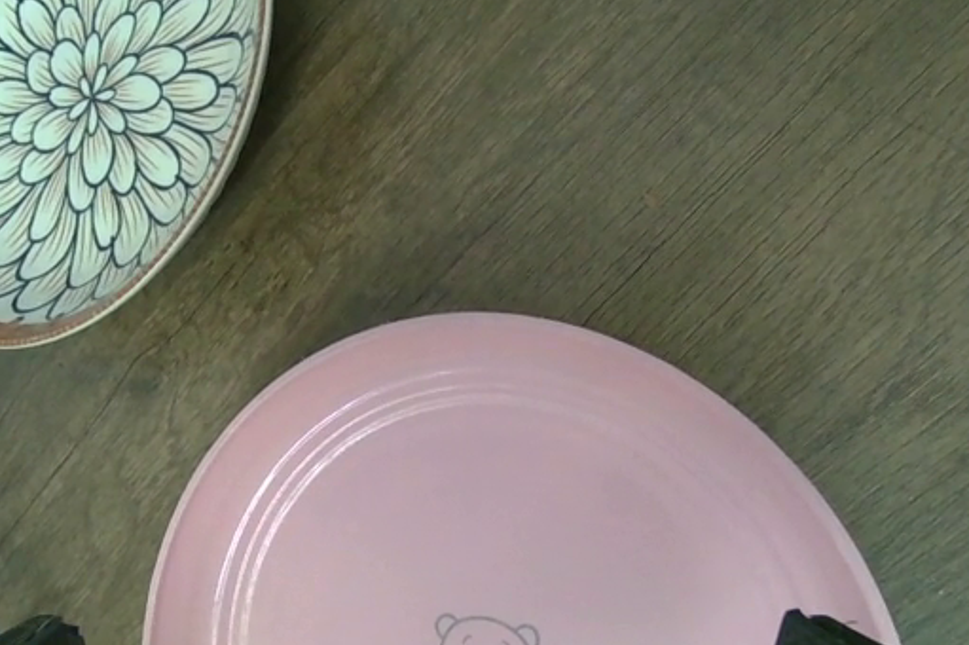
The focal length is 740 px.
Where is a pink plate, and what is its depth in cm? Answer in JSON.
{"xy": [482, 570], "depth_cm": 20.6}
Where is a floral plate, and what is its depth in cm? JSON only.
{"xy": [61, 90], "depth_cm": 29.8}
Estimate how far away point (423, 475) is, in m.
0.21
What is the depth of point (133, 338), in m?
0.29
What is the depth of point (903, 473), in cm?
18.1
